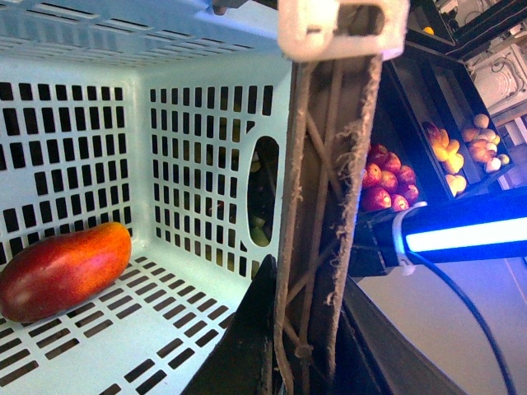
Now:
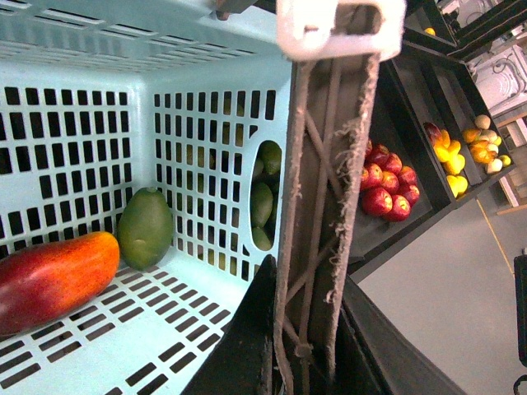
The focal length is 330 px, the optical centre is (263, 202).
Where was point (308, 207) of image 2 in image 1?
moved
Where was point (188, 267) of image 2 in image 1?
[185, 263]
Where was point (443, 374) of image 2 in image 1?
on the gripper
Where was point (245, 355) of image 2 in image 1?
on the gripper
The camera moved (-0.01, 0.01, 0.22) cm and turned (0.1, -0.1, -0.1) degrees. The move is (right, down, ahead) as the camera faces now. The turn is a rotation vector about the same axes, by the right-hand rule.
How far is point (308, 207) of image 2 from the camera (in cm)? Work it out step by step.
In image 1: it moved, so can't triangulate
Depth ≈ 6.6 cm
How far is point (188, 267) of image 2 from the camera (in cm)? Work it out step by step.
In image 1: (185, 263)
Lens distortion: small
Without the rotation = (185, 263) rotated by (-0.1, 0.1, 0.1) degrees = (185, 263)
Disparity in y = 263 - 267 = -4 px, too small to triangulate
Depth ≈ 35.8 cm
